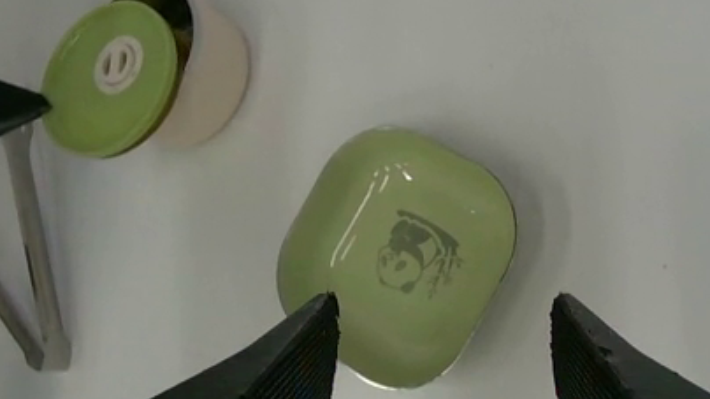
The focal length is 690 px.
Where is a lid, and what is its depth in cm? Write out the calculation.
Pixel: (111, 76)
Edge pixels: (76, 149), (146, 8)
Size in the image = sqrt((146 - 76)^2 + (149 - 8)^2) = 157 px
Actual size: about 10.9 cm
Depth = focal length * actual size / size in the image = 690 * 10.9 / 157 = 47.9 cm
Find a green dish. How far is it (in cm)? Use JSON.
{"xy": [405, 229], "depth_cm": 45.2}
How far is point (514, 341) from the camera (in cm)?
41.1
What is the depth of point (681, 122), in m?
0.403
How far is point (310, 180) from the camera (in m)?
0.493
